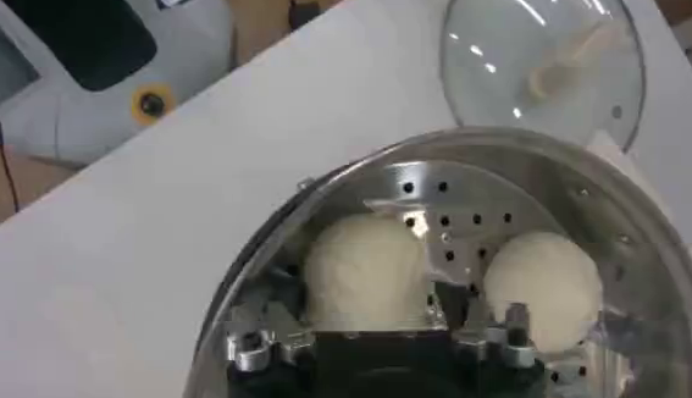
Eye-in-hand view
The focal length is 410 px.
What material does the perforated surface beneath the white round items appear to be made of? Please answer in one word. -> Metal
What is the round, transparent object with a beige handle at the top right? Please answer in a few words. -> A pot lid.
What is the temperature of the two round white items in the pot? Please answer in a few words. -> Cannot be determined from the photo.
Could you estimate how far the cover seen at (544, 43) is from the camera? -> 0.477 metres
